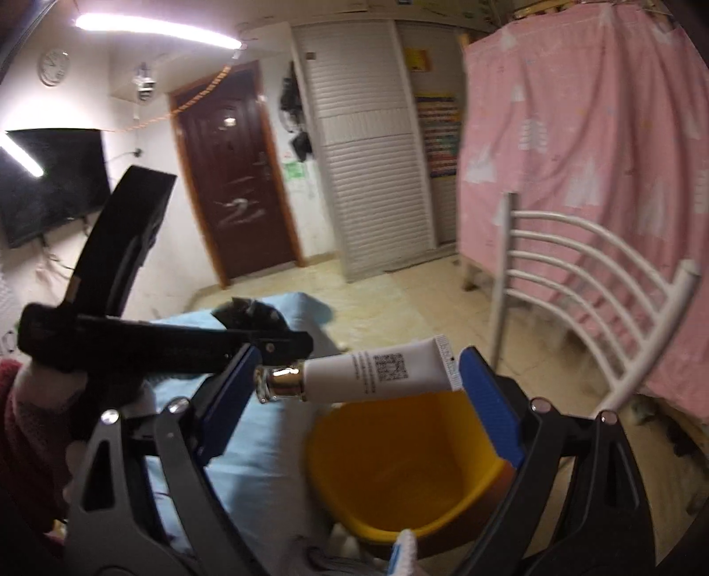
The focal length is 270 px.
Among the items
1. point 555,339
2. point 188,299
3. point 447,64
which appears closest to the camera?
point 555,339

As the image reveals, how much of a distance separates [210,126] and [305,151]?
1151mm

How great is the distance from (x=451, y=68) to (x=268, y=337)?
2415 mm

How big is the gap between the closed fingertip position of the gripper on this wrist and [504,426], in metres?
0.08

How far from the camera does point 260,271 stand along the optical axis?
2.59 metres

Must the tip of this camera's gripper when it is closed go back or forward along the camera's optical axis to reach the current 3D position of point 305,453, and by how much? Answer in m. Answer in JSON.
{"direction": "forward", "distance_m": 0.140}

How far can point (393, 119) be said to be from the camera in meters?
1.69

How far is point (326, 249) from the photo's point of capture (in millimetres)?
2627

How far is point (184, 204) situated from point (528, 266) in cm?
267.8

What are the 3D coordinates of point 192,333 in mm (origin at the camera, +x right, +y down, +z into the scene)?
(-71, 23, 99)

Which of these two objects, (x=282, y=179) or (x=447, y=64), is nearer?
(x=447, y=64)

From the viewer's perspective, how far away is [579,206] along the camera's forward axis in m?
0.77

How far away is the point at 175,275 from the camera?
2.07 metres

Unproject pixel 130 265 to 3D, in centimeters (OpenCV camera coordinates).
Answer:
(-10.6, -0.6, 9.4)

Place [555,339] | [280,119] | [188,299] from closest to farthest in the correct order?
[555,339] → [280,119] → [188,299]

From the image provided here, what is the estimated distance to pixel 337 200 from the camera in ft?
6.06

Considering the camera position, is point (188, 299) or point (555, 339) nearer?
point (555, 339)

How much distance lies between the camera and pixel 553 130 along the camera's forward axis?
78.4 centimetres

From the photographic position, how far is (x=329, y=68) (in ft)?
4.76

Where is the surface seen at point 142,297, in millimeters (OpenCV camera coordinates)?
(-1542, 125, 1482)

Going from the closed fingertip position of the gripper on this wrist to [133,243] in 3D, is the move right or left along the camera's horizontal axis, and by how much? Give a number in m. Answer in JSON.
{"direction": "left", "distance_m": 0.106}

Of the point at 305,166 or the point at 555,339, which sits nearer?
the point at 555,339

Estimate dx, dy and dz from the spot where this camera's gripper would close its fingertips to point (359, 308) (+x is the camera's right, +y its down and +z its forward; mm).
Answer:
(1, 149, 1642)

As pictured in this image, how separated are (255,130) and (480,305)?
7.513 ft

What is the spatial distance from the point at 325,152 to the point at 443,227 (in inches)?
44.47

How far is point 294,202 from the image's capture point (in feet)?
7.77

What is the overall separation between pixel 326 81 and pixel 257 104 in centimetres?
85.7
